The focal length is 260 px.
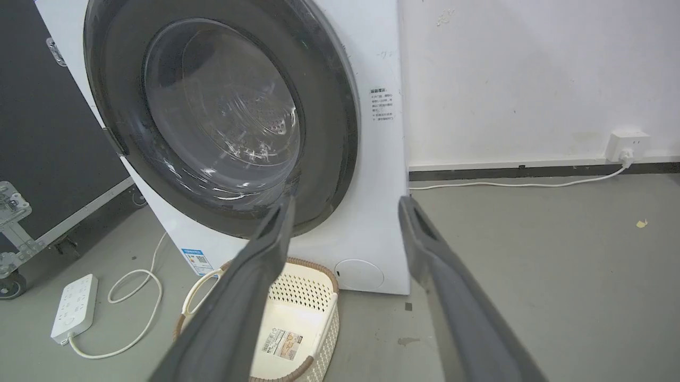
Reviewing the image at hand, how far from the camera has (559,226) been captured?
2.371 feet

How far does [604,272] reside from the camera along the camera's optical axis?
0.583 m

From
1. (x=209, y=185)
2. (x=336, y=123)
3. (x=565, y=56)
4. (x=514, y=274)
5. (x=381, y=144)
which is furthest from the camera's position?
(x=565, y=56)

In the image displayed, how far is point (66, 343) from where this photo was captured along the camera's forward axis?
67.6 centimetres

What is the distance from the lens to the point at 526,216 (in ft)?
2.564

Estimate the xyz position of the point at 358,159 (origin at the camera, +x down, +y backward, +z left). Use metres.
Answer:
(-0.048, -0.431, -0.033)

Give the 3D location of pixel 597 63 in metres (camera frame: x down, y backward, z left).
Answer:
(-0.359, -0.705, -0.746)

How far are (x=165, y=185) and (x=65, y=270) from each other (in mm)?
893

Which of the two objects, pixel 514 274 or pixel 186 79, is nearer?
pixel 186 79

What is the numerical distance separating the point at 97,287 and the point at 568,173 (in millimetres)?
1665

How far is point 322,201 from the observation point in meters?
0.444

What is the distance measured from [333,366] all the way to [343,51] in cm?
58.2

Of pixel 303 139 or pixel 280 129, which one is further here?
pixel 280 129

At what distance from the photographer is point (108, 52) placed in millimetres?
399

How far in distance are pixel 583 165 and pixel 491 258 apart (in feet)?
1.716

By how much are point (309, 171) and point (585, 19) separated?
864 mm

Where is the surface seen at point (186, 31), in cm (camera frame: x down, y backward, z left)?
(-24.2, -39.1, 23.3)

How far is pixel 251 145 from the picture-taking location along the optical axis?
51.7 cm

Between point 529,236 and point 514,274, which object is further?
point 529,236

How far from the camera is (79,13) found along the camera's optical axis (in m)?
0.402

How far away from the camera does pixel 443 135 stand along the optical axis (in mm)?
923

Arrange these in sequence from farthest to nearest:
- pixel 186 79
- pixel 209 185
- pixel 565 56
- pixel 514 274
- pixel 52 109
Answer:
1. pixel 52 109
2. pixel 565 56
3. pixel 514 274
4. pixel 209 185
5. pixel 186 79

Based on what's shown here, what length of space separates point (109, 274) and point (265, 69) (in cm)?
99.1
